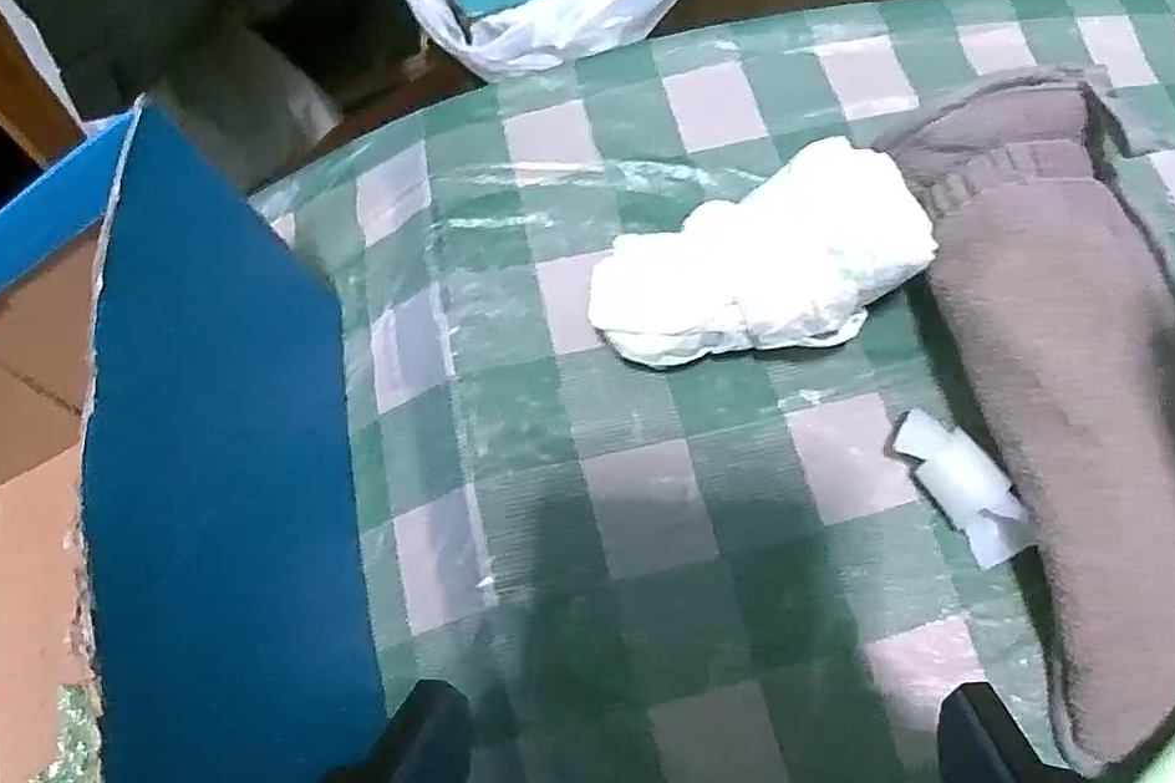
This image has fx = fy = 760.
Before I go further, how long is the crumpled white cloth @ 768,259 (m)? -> Estimated 0.092 m.
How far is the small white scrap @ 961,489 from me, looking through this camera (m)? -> Close to 0.199 m.
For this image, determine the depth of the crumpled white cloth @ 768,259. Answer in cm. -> The camera is 18.7 cm from the crumpled white cloth @ 768,259.
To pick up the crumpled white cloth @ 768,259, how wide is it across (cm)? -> Somewhere near 4.4 cm.
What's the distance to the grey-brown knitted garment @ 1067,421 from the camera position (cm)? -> The depth is 17.3 cm.
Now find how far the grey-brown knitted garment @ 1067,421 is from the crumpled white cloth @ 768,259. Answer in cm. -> Looks like 8.5 cm.
